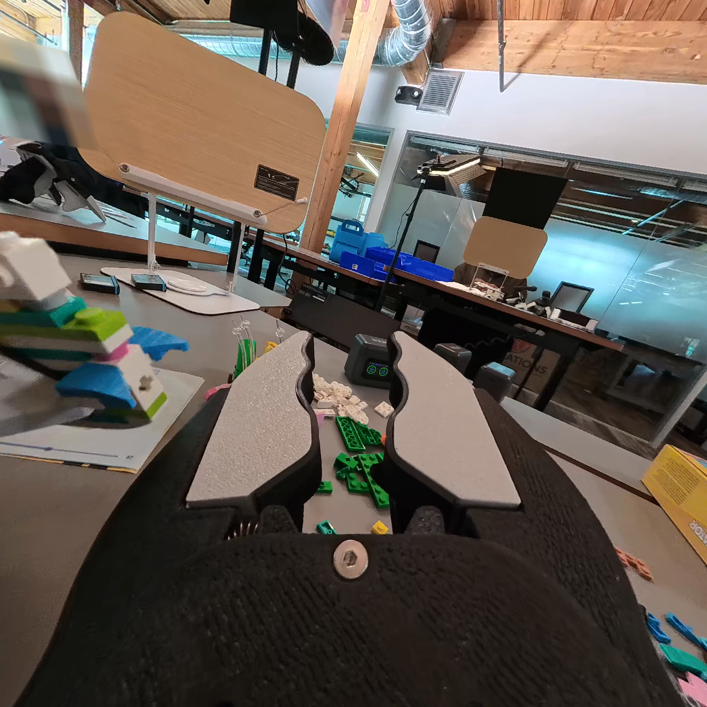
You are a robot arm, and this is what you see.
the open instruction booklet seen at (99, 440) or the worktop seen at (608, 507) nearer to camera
The open instruction booklet.
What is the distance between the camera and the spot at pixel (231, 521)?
Approx. 59 mm.
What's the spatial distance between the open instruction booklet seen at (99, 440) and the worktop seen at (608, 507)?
Approx. 459 mm.
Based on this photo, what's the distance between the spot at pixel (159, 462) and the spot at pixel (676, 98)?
Approx. 4466 mm.
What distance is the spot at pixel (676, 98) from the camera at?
Approx. 2609 mm.
